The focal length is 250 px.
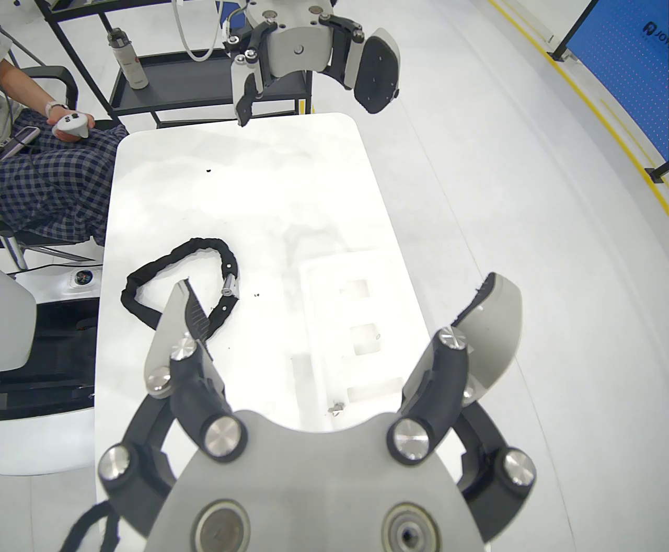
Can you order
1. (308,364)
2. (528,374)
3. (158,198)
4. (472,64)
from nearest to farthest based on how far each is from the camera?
1. (308,364)
2. (158,198)
3. (528,374)
4. (472,64)

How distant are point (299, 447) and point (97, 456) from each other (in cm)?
54.5

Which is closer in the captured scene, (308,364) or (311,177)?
(308,364)

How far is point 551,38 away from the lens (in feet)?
6.676

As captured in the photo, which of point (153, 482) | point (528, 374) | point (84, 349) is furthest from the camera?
point (528, 374)

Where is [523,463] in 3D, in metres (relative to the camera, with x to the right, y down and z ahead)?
(0.054, 0.055, 0.064)

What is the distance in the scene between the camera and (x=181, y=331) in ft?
0.318

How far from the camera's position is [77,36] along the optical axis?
1.661 meters

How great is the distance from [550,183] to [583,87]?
1.336m

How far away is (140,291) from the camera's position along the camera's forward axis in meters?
0.459

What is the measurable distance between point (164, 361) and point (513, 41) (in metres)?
3.296

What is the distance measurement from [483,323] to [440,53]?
252.0cm

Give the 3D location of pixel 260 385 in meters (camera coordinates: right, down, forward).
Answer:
(-0.118, 0.206, 0.424)

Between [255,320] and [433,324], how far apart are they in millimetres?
851

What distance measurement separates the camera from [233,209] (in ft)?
1.762

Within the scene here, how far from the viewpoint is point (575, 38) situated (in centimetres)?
183.1

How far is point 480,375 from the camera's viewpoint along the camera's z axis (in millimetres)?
80

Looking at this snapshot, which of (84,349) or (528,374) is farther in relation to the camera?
(528,374)

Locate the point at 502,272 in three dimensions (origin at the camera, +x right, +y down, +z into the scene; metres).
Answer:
(0.839, 0.035, 1.180)

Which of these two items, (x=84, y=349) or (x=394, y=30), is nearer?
(x=84, y=349)

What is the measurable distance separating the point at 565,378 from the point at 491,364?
1.450 m

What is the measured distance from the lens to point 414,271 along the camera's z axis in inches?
44.86

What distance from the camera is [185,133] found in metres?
0.601
